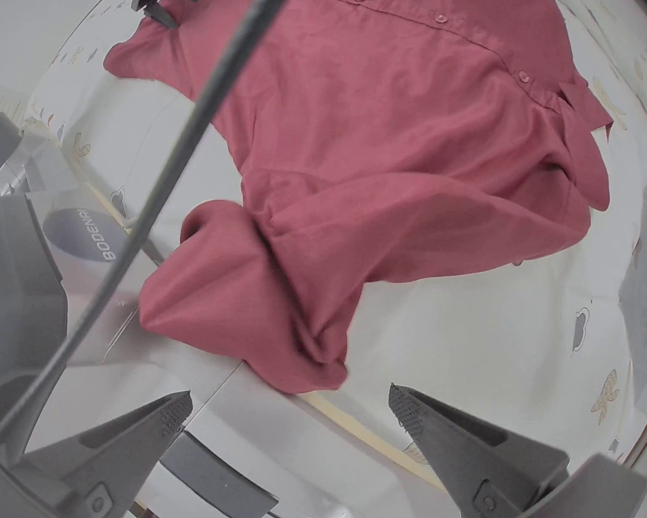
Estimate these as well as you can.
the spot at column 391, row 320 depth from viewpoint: 160 mm
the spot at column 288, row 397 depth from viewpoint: 127 mm
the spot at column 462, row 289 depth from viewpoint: 153 mm
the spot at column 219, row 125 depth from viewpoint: 174 mm
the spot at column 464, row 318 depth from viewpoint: 153 mm
